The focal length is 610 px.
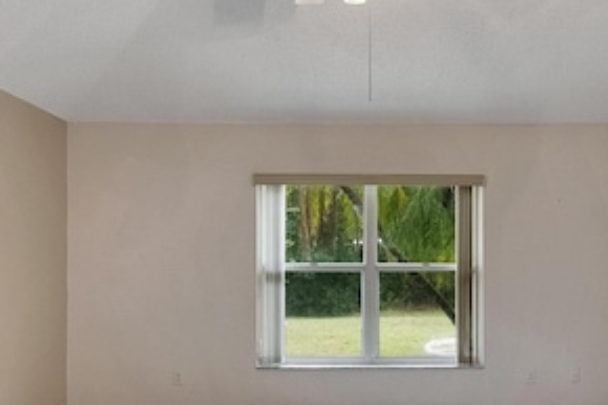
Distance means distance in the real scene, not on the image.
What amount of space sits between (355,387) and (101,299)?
2004 millimetres

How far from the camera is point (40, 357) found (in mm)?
4348

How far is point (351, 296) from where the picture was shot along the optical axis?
474cm

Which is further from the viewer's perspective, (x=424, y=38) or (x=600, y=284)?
(x=600, y=284)

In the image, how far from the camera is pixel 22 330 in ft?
13.7

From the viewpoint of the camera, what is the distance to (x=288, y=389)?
450 cm

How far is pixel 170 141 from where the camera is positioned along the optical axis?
15.6 feet

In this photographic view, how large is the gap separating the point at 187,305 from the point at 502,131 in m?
2.71

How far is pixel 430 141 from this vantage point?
4.56 metres

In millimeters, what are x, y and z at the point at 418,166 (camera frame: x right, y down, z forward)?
(884, -261, 4556)

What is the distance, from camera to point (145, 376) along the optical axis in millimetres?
4607

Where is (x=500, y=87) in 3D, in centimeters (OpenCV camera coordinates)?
(133, -77, 402)

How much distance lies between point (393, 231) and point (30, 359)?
2706 mm

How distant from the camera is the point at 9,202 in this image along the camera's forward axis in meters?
4.11

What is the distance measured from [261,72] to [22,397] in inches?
104

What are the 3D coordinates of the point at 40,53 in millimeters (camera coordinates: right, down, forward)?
(-1474, -831, 3803)

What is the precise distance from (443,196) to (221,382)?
2230mm

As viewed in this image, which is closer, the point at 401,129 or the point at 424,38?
the point at 424,38

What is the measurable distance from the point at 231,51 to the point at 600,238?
294 centimetres

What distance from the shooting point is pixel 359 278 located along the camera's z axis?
475cm

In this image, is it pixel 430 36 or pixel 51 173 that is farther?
pixel 51 173
